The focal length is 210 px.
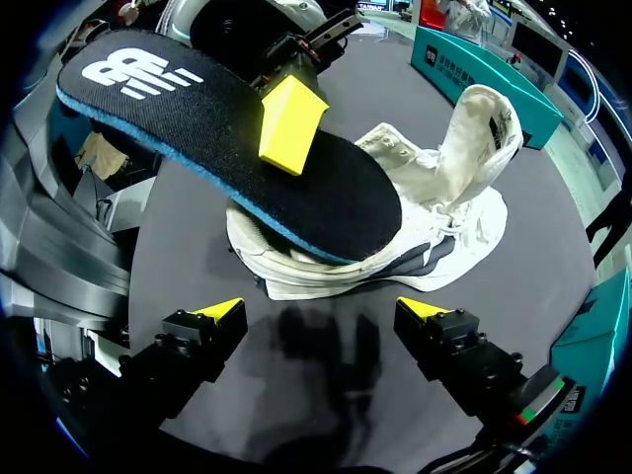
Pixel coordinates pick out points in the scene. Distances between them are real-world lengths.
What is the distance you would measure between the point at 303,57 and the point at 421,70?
0.541 meters

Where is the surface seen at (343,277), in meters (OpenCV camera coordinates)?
(0.014, 0.032, 0.129)

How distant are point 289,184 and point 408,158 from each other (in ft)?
0.302

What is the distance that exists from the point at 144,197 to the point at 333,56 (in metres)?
0.773

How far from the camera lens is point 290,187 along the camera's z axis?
84 mm

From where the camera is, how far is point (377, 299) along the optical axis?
7.49 inches

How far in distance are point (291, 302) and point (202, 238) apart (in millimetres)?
135

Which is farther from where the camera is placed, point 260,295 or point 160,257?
point 160,257

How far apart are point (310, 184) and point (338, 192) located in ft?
0.054

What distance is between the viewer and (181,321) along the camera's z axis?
62 millimetres

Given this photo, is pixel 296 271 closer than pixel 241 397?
Yes

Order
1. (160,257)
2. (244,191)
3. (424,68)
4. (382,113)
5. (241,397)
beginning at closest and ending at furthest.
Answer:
(244,191), (241,397), (160,257), (382,113), (424,68)

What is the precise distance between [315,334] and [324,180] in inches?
5.81

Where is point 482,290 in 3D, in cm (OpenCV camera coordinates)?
(18.9, 7.4, 18.2)

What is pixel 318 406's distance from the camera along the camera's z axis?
0.145 metres

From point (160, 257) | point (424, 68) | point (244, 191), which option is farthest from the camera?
point (424, 68)

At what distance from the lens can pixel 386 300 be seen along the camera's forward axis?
189mm

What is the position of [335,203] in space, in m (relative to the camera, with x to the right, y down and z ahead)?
(0.007, -0.011, 0.099)

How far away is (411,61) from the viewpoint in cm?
43.6

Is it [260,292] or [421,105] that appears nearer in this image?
[260,292]

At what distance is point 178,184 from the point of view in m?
0.272

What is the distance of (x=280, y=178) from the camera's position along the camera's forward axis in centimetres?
8.1

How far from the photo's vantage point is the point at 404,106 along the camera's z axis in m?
0.331
